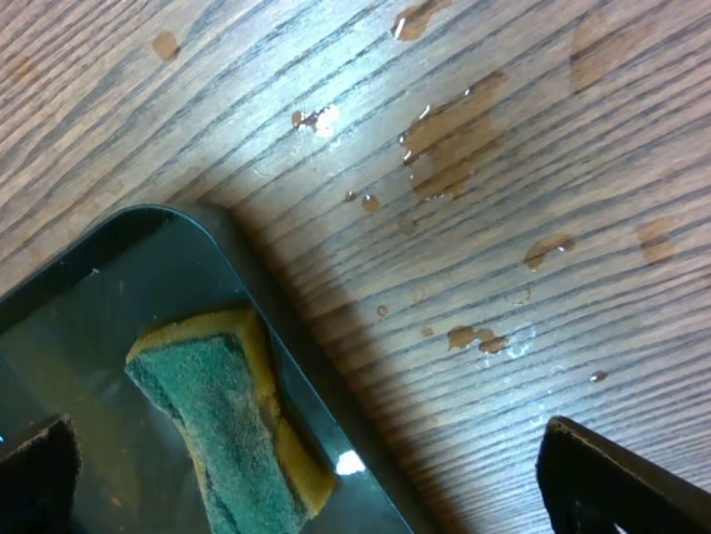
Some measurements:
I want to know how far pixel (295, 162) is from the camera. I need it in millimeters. ~178 mm
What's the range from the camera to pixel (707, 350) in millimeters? ~190 mm
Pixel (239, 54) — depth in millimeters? ~167 mm
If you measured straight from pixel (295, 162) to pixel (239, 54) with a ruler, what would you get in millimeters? ~43 mm
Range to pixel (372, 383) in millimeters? ~205 mm
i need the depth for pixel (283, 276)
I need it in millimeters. ~193 mm
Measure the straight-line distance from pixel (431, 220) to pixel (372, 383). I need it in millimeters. ~74 mm
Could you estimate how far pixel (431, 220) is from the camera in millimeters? ~181 mm
